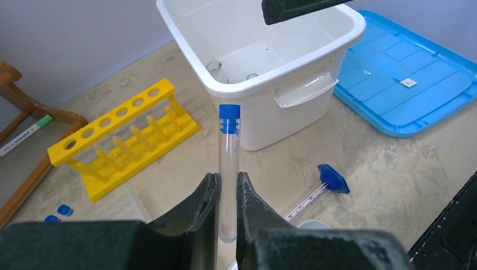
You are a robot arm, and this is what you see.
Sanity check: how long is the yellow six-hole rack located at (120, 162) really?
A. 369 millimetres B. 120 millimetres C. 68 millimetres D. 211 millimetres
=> D
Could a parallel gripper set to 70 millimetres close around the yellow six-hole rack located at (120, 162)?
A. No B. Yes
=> A
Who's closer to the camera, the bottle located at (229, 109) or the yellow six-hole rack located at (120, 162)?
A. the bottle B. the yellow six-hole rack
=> A
